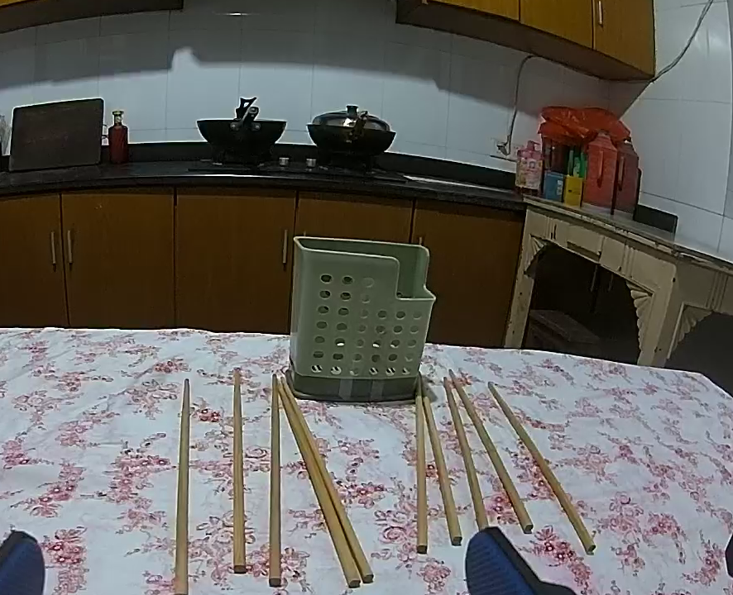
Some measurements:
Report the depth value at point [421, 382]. 53.1cm.
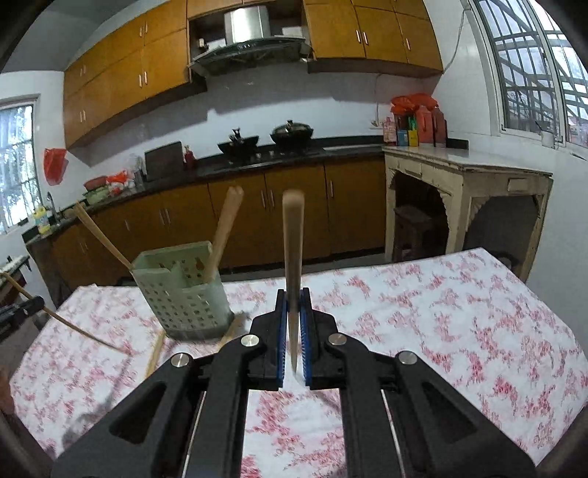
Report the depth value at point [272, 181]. 137.9cm.
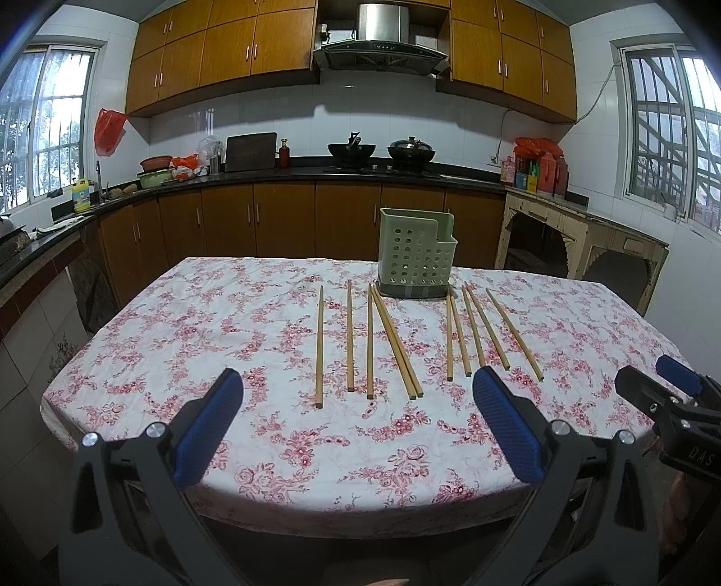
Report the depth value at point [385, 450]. 22.3cm.
